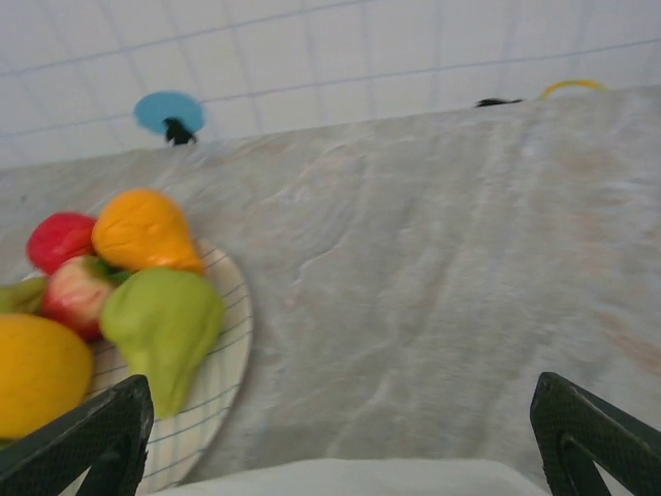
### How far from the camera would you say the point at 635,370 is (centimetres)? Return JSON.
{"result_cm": 22.7}

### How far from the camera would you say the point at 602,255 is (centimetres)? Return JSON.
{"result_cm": 28.3}

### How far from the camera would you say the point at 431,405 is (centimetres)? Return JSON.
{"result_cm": 23.4}

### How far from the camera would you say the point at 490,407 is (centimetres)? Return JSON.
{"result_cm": 22.7}

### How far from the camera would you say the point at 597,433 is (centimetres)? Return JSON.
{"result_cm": 7.2}

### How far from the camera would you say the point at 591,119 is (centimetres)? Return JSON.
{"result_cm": 39.4}

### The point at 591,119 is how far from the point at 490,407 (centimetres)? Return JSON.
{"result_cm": 31.9}

